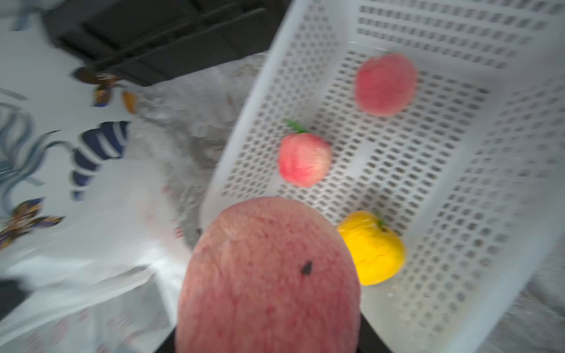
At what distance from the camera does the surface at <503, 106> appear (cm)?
21.6
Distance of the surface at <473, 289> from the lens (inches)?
6.2
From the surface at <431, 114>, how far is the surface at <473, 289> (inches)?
7.2
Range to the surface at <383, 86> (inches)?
8.8
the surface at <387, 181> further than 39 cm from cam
No
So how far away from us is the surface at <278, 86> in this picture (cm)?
24.1
